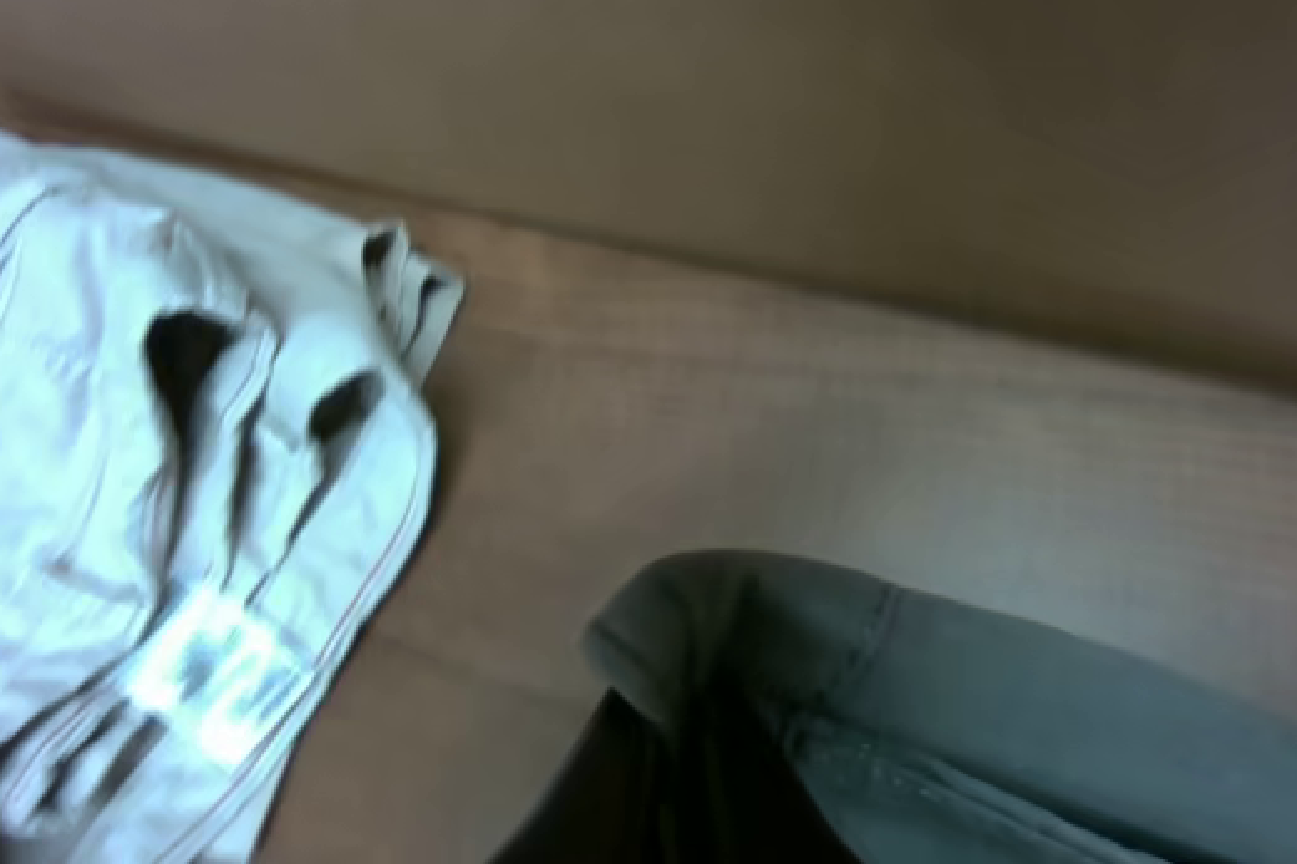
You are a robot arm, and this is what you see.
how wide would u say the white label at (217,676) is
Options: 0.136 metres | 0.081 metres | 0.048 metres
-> 0.048 metres
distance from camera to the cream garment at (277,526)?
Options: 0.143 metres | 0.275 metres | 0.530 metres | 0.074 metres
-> 0.275 metres
